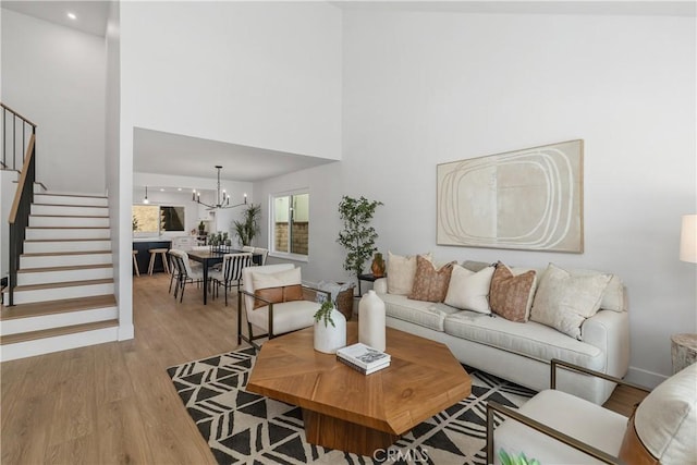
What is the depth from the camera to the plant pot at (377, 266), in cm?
445.3
